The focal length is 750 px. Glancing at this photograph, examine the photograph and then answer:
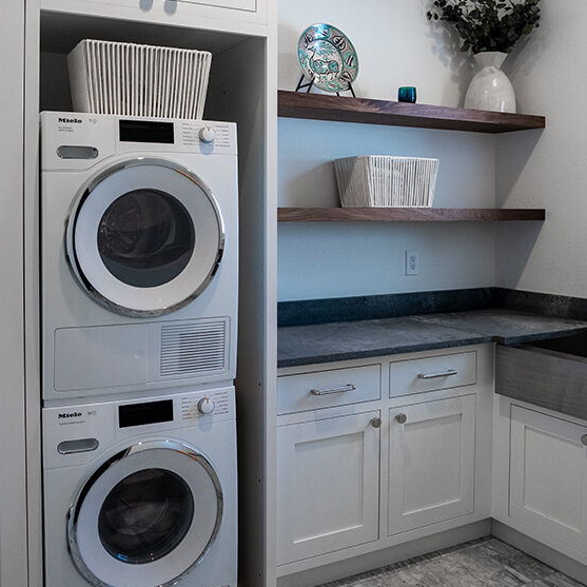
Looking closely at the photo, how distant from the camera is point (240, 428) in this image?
8.01 ft

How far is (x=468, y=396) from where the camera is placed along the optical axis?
2794 mm

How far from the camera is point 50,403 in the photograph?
1944mm

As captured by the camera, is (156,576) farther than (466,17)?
No

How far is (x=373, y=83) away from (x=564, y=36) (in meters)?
0.83

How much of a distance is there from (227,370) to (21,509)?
2.16ft

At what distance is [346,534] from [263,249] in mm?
1042

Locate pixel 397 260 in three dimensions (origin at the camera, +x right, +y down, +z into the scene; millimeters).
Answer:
(454, -141, 3281)

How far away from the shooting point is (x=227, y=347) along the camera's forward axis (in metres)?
2.14

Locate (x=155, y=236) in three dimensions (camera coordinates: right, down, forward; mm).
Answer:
(-375, -154, 2045)

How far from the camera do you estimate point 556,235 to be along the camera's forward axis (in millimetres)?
3276

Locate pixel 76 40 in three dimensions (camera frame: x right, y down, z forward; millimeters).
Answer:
(-645, -750, 2257)

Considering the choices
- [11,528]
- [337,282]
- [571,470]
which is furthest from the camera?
[337,282]

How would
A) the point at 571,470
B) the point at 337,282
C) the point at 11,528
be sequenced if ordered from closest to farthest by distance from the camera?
the point at 11,528 < the point at 571,470 < the point at 337,282

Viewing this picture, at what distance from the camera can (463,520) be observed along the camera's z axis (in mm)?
2829

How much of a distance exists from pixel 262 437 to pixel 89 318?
26.5 inches

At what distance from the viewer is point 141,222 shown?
2.02 m

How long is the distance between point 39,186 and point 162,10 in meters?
0.58

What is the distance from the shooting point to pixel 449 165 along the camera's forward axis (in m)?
3.40

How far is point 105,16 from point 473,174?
201cm

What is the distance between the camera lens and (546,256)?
3.33 metres

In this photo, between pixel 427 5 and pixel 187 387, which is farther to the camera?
pixel 427 5

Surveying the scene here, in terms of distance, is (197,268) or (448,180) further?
(448,180)
